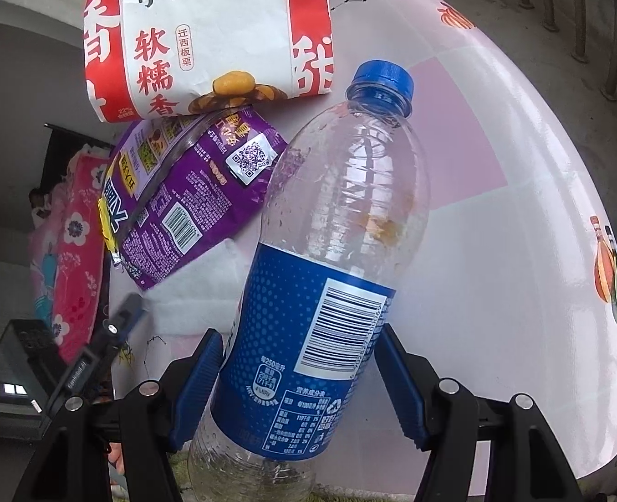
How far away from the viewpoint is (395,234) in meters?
0.082

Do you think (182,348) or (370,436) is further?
(182,348)

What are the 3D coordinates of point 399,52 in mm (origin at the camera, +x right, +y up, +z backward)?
(60, 128, -141)

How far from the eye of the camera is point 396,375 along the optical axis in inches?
3.07

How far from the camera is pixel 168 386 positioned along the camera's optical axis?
0.066 m

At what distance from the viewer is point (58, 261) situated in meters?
1.373

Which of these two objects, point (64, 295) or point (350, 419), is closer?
point (350, 419)

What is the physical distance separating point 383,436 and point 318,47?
19.6 cm

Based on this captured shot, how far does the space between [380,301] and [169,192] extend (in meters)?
0.145

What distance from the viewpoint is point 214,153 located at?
0.482 ft

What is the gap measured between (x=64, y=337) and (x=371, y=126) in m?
2.112

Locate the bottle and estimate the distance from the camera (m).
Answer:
(323, 281), 0.079 m

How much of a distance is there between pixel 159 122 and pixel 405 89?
160mm

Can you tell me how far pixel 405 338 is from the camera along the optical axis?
11.1 centimetres

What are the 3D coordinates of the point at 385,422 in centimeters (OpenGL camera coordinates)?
(3.5, -7.6, -10.5)

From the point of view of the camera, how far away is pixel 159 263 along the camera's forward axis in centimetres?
17.5

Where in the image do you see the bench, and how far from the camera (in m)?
(504,258), 0.092 m

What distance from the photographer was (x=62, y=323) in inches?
50.40

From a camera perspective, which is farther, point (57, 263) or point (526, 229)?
point (57, 263)
